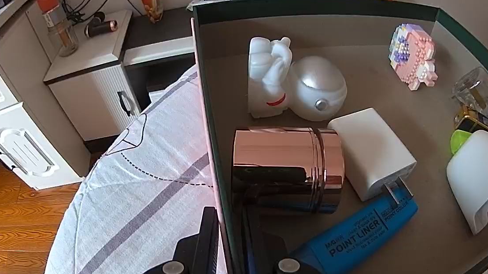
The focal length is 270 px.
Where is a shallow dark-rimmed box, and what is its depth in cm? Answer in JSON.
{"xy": [434, 255], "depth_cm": 11.8}
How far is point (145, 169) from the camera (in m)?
0.17
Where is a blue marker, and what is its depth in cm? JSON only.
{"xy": [344, 245], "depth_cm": 12.0}
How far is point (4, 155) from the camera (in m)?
0.78
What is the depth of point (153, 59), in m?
0.83
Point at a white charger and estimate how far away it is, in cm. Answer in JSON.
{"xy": [376, 156], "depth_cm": 13.8}
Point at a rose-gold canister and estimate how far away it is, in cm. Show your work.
Position in the image: (285, 168)
Edge pixels: (232, 165), (344, 171)
Span in pixels = √((344 - 232)² + (171 - 165)²) = 112 px
True span ≈ 5.2 cm
Depth = focal length · true span / span in pixels = 270 · 5.2 / 112 = 12.5 cm
